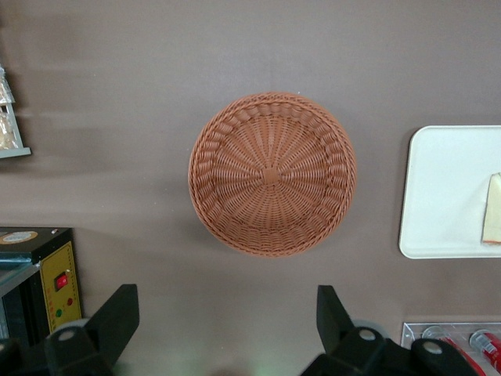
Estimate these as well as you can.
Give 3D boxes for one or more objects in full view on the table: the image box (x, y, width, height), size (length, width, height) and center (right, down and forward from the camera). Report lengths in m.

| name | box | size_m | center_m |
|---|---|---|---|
| round wicker basket | [189, 92, 167, 165] | [0.283, 0.283, 0.059] | [0.038, -0.020, 0.555] |

